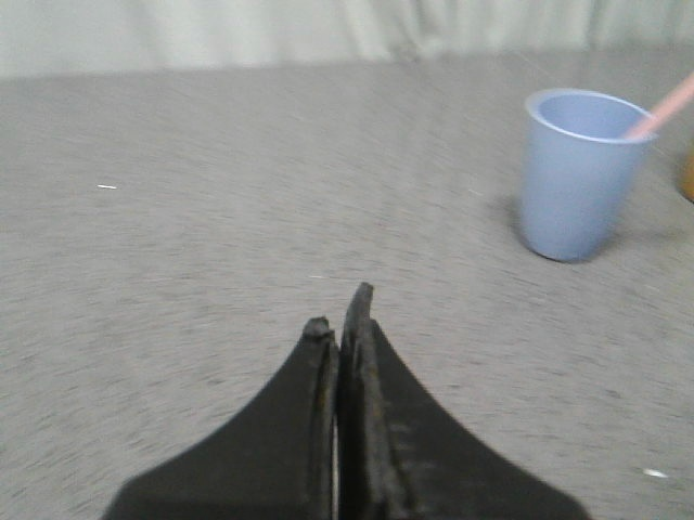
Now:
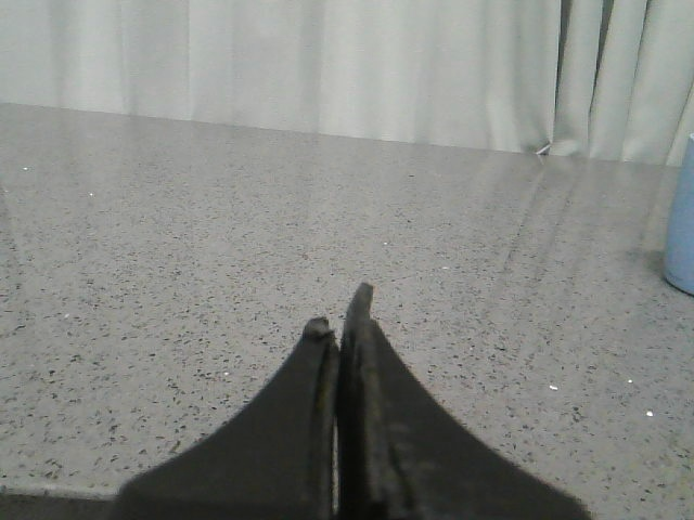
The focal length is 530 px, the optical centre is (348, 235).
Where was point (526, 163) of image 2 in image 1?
[396, 74]
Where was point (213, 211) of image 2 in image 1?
[45, 240]
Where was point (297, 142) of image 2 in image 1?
[139, 88]
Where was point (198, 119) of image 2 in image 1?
[13, 72]
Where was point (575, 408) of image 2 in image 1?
hidden
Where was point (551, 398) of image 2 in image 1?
hidden
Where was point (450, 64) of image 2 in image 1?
out of view
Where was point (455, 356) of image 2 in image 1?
hidden
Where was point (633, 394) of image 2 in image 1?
[481, 410]
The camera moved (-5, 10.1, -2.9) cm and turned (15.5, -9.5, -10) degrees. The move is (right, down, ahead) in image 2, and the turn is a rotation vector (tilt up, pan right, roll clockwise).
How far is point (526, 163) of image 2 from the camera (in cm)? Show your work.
Match in image 1: (396, 74)
Lens distortion: small
Corrected for the turn = (396, 74) rotated by (-15.5, 9.5, 10) degrees = (498, 237)
Disparity in y = 237 - 163 = 74 px
Pixels from centre = 237 - 235 = 2 px
Depth = (focal length · move down - pixels from centre · move ahead) / disparity = (530 · 10.1 - 2 · (-2.9)) / 74 = (5353 - (-5.8)) / 74 = 5358.8 / 74 = 72.4 cm
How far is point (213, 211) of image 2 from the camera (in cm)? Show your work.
Match in image 1: (45, 240)
Lens distortion: small
Corrected for the turn = (45, 240) rotated by (-15.5, 9.5, 10) degrees = (138, 337)
Disparity in y = 337 - 211 = 126 px
Pixels from centre = 337 - 235 = 102 px
Depth = (focal length · move down - pixels from centre · move ahead) / disparity = (530 · 10.1 - 102 · (-2.9)) / 126 = (5353 - (-295.8)) / 126 = 5648.8 / 126 = 44.8 cm
